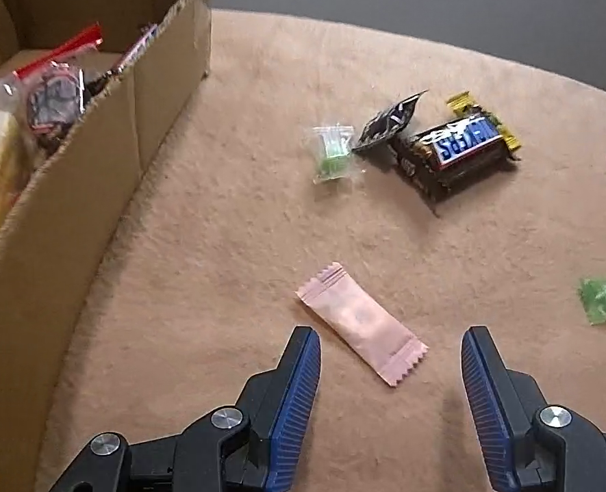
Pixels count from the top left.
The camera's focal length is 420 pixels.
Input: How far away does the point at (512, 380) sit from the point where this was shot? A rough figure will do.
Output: ~8cm.
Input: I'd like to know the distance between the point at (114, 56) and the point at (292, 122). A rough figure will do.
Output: ~13cm.
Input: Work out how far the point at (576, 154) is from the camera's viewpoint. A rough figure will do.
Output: ~23cm.
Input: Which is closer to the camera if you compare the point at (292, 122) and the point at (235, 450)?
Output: The point at (235, 450).
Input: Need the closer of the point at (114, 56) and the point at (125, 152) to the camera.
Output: The point at (125, 152).
